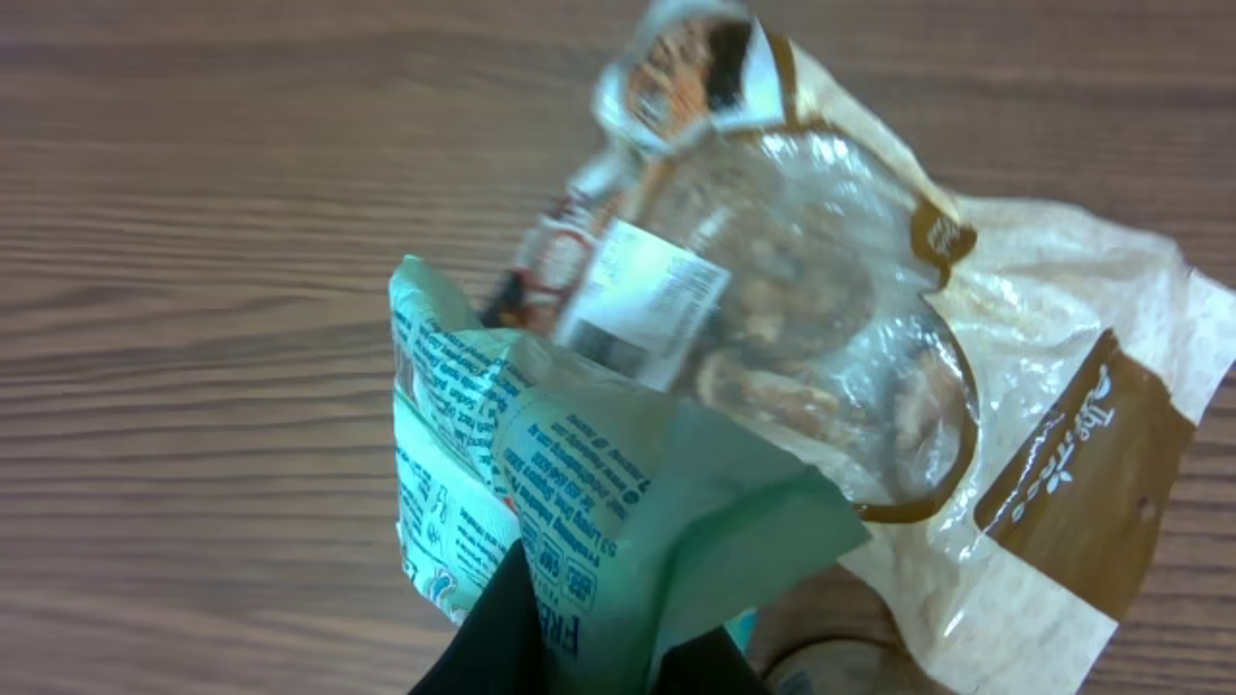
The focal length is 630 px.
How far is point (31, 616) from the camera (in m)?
0.256
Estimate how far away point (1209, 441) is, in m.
0.209
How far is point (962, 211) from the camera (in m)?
0.195
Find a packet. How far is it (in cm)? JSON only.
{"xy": [972, 346], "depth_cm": 18.8}
